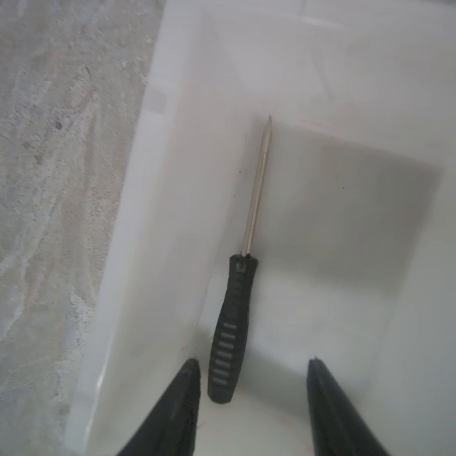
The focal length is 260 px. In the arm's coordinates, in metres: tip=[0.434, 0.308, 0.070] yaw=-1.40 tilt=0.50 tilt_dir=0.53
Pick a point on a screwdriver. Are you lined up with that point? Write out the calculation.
Screwdriver: at (231, 330)
Spot straight below the gripper: (283, 321)
Gap right in the image ~ -0.028 m
Gap up in the image ~ -0.002 m
Image right, in the arm's axes = (cos(yaw), sin(yaw)) = (cos(-1.40), sin(-1.40)) = (0.170, -0.985)
Image up, in the arm's axes = (-sin(yaw), cos(yaw)) = (0.985, 0.170)
Move = gap right * image right + gap up * image up = -0.028 * (0.170, -0.985) + (-0.002) * (0.985, 0.170) = (-0.007, 0.027) m
Target = tip + move = (0.434, 0.308) + (-0.007, 0.027) = (0.427, 0.335) m
Distance to move = sqrt((-0.007)**2 + 0.027**2) = 0.028 m
Lined up (within 0.02 m)? 0.028 >= 0.02, so no
